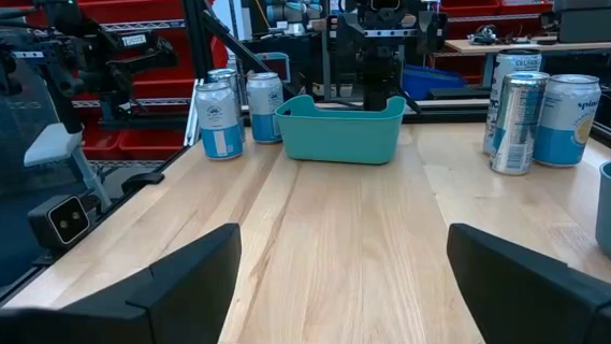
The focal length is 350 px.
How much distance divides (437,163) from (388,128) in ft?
0.345

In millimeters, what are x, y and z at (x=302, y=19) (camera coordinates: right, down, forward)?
(-23, -1188, 2726)

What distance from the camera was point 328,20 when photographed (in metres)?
0.530

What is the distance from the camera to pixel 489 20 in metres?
2.893

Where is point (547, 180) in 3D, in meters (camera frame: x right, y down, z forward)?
(0.331, 0.011, 0.466)

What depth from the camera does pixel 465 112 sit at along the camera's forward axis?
0.714 metres

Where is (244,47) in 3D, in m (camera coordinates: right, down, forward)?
(-0.124, -0.253, 0.715)

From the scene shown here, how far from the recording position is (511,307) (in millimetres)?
76

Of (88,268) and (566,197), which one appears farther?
(566,197)

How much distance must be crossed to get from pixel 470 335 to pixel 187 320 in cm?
25.5

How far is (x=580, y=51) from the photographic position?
7.507 feet

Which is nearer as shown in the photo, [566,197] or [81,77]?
[566,197]

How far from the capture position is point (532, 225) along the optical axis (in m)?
0.376

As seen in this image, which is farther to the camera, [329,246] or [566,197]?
[566,197]

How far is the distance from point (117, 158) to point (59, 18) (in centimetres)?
156.3

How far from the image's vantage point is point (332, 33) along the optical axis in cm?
53.5

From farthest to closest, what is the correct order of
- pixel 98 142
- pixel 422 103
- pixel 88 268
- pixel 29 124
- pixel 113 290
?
pixel 98 142 > pixel 29 124 > pixel 422 103 > pixel 88 268 > pixel 113 290

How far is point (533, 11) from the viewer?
273.9cm

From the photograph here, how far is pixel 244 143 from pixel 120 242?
32.4 centimetres

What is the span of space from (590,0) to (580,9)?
76mm

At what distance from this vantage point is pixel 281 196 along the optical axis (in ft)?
1.566

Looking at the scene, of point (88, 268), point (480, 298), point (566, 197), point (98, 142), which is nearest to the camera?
point (480, 298)

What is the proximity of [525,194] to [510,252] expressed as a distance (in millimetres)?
421
